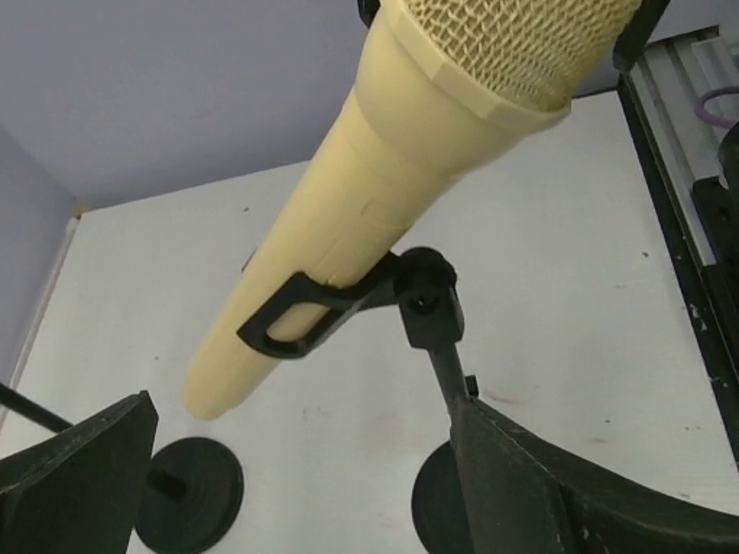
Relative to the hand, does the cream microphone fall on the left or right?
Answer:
right
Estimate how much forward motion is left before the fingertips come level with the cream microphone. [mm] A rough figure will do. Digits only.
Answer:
30
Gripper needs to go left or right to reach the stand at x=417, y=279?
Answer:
right
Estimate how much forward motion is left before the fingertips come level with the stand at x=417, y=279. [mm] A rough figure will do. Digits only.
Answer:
60
